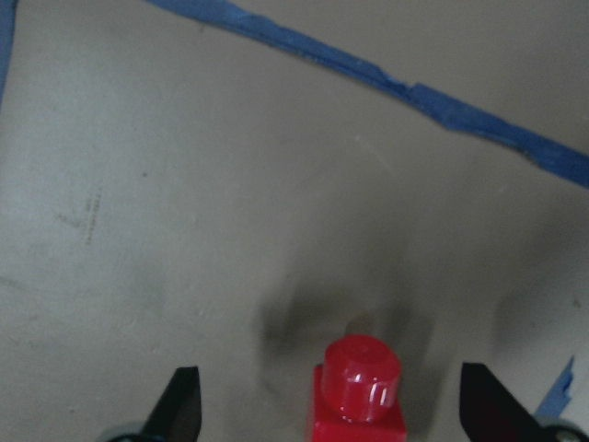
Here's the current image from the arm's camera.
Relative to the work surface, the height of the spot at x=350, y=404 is 2.6 cm.
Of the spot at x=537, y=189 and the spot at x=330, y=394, the spot at x=537, y=189 is lower.
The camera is 14.4 cm above the work surface.
